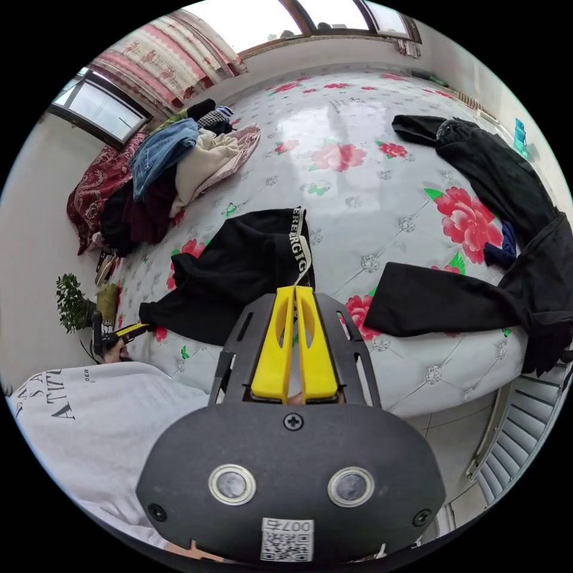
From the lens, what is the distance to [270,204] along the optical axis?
1.462 ft

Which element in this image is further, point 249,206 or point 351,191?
point 249,206

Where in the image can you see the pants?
(239, 268)

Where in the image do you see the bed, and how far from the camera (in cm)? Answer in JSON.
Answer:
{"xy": [358, 148], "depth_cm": 38.8}

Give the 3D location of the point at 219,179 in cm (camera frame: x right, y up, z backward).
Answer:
(-26.0, 42.5, -51.7)

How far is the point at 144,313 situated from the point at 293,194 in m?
0.682

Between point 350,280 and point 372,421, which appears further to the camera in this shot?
point 350,280

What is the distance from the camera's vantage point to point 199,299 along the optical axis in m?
0.450

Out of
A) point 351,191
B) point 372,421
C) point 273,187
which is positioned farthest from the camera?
point 273,187

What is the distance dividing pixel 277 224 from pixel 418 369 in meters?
0.460

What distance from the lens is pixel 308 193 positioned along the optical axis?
0.411m

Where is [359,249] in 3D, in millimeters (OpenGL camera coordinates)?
(155, 94, -339)

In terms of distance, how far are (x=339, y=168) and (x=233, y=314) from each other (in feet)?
1.652

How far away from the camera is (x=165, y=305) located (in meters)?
0.492

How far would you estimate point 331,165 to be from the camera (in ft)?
1.333

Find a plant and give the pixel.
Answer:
(71, 302)

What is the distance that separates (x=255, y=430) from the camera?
0.042m

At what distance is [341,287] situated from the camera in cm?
33.8

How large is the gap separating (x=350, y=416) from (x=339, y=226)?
387 millimetres

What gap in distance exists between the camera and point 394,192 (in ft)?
1.085

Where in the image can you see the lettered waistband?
(299, 242)
